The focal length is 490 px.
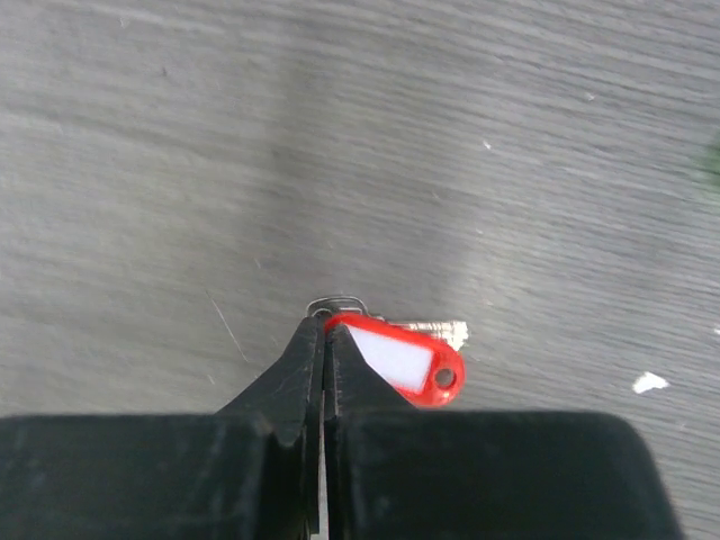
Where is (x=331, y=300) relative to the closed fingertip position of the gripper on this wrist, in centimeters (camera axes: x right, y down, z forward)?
(0.1, -1.0, 0.7)

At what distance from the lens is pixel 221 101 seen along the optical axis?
142 millimetres

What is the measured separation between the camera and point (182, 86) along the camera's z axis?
140 millimetres

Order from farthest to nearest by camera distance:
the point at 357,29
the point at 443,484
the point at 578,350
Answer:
the point at 578,350 → the point at 357,29 → the point at 443,484

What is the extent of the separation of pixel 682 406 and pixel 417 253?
106 millimetres

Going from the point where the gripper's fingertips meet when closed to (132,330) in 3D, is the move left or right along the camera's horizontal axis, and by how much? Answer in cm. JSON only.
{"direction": "left", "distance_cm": 6.4}

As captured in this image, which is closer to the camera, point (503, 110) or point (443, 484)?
point (443, 484)

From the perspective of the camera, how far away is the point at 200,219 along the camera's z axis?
0.148m

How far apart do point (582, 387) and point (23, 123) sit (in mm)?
196

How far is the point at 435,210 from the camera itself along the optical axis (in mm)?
151

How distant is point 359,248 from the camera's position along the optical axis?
0.501ft

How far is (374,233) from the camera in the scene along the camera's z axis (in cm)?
15.2

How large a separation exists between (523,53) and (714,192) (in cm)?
7.4

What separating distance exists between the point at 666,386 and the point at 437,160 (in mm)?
109

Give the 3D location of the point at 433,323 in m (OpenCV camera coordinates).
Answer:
(0.024, 0.017, 0.158)

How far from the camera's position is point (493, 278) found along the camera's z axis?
156mm

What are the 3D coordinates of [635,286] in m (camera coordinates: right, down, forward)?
(0.088, 0.005, 0.159)

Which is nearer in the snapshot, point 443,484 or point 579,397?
point 443,484

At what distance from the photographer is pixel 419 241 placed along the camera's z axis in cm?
15.3

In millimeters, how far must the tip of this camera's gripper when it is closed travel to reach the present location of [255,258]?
32

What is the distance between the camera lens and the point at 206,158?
0.475 ft

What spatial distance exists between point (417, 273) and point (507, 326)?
35 mm

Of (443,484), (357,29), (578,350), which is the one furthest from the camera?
(578,350)

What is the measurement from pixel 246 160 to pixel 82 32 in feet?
0.194

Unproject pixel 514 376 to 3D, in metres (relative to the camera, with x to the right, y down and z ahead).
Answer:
(0.051, 0.035, 0.164)

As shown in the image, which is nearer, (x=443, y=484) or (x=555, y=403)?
(x=443, y=484)

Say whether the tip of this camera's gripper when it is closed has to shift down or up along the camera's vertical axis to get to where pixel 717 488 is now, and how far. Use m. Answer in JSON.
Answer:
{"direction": "down", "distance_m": 0.057}
